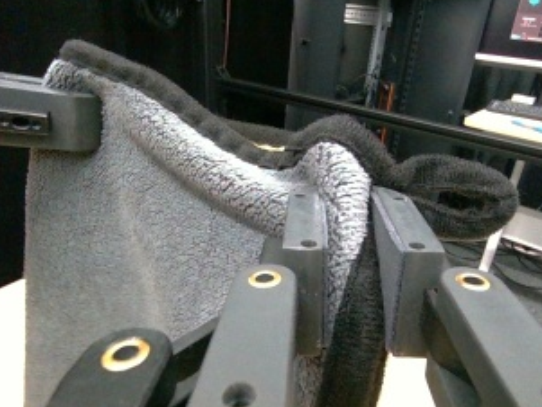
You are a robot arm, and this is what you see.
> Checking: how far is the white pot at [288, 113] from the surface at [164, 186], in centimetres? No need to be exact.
can't see any white pot
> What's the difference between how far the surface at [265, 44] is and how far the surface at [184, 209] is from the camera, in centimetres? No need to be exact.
approximately 129 cm
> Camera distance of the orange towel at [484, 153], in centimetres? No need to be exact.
orange towel not found
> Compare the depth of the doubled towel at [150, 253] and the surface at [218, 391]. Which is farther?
the doubled towel at [150, 253]
